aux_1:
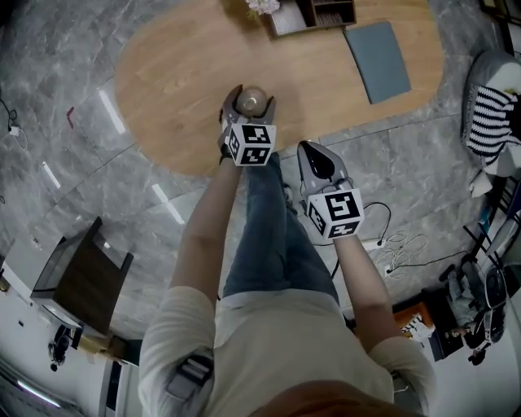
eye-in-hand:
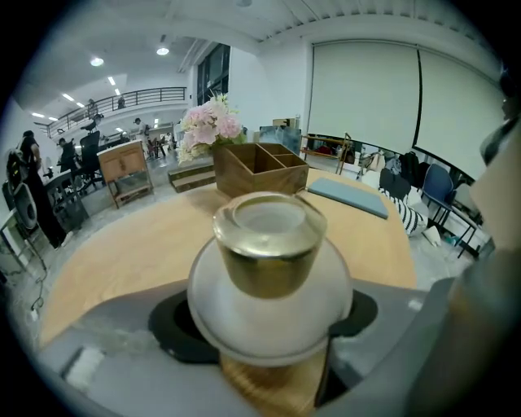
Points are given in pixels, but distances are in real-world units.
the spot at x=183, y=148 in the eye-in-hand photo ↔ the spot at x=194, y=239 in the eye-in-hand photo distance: 19.6 centimetres
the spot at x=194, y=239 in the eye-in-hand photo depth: 16.0 centimetres
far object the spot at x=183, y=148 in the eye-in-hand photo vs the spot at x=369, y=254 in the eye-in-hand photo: The spot at x=183, y=148 in the eye-in-hand photo
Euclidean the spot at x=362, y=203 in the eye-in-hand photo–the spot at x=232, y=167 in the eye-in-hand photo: 30.2 centimetres
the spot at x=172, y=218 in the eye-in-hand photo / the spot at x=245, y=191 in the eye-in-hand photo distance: 14.6 centimetres
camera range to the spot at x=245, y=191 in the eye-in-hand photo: 20.6 centimetres
